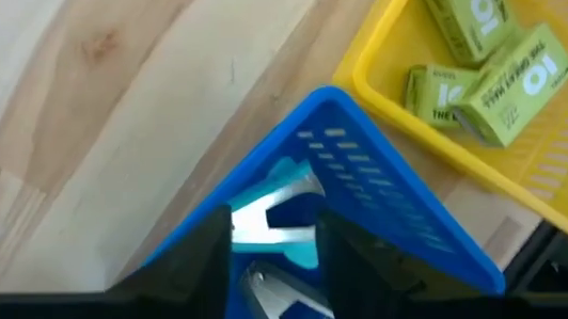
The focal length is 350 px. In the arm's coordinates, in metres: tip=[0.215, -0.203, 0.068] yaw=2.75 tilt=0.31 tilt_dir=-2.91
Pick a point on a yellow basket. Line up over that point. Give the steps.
Yellow basket: pixel (539, 169)
Where the gripper would land: (245, 193)
Offset right in the image: about 0.169 m
Offset up in the image: about 0.000 m
Image right, in the arm's axes = (cos(yaw), sin(yaw)) = (cos(2.75), sin(2.75)) = (-0.924, 0.382)
Image up, in the arm's axes = (-sin(yaw), cos(yaw)) = (-0.382, -0.924)
Move = offset right * image right + offset up * image up = 0.169 * (-0.924, 0.382) + 0.000 * (-0.382, -0.924) = (-0.156, 0.065) m
New position = tip + move = (0.215, -0.203) + (-0.156, 0.065) = (0.059, -0.138) m
Distance to move = sqrt((-0.156)^2 + 0.065^2) = 0.169 m
Lined up already (within 0.02 m)? 0.169 >= 0.02, so no
